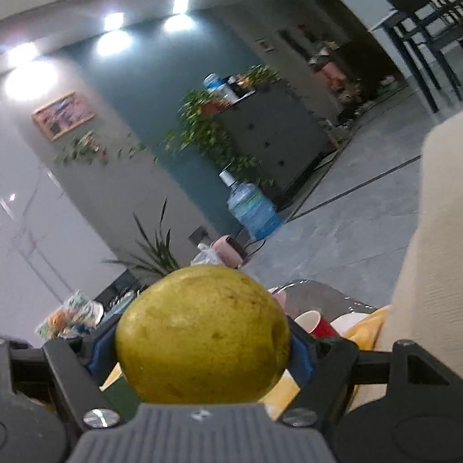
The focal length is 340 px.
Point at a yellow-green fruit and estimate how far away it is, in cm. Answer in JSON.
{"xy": [205, 336], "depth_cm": 9.5}
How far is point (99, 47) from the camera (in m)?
2.661
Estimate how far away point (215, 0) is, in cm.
344.4
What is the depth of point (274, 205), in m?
2.725
